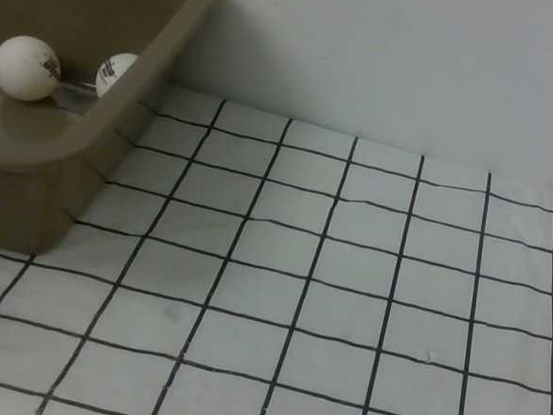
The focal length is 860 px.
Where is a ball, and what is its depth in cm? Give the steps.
Location: (25, 61)
Endpoints: (26, 36), (26, 100)
Span in pixels = 100 − 36 = 64 px
Physical span ≈ 3.9 cm
Distance = focal length × physical span ÷ span in pixels = 860 × 3.9 ÷ 64 = 52.4 cm
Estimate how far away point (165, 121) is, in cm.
56.6
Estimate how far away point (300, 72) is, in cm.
57.4
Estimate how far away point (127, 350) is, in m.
0.424
